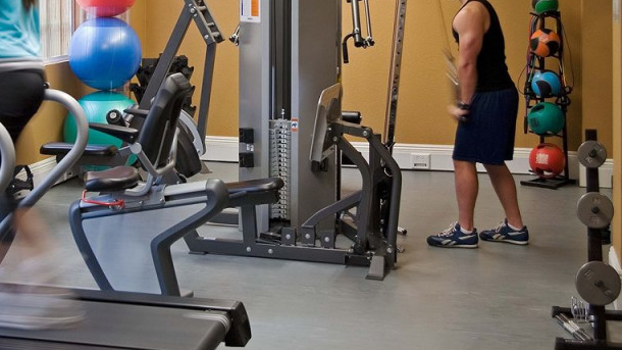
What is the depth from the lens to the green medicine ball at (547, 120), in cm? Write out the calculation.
Edge pixels: (526, 119), (564, 119)
Real size across the view ≈ 27.5 cm
Apparent size = 564 − 526 = 38 px
Focal length ≈ 980 px
Distance = focal length × real size ÷ apparent size = 980 × 27.5 ÷ 38 = 709.2 cm
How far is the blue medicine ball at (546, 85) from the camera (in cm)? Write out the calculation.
Edge pixels: (530, 84), (562, 84)
Real size across the view ≈ 22.6 cm
Apparent size = 562 − 530 = 32 px
Distance = focal length × real size ÷ apparent size = 980 × 22.6 ÷ 32 = 692.1 cm
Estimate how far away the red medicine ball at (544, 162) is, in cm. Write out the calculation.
Edge pixels: (528, 160), (565, 160)
Real size across the view ≈ 27.0 cm
Apparent size = 565 − 528 = 37 px
Distance = focal length × real size ÷ apparent size = 980 × 27.0 ÷ 37 = 715.1 cm
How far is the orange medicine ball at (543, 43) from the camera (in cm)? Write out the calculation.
Edge pixels: (530, 43), (560, 43)
Real size across the view ≈ 21.8 cm
Apparent size = 560 − 530 = 30 px
Distance = focal length × real size ÷ apparent size = 980 × 21.8 ÷ 30 = 712.1 cm
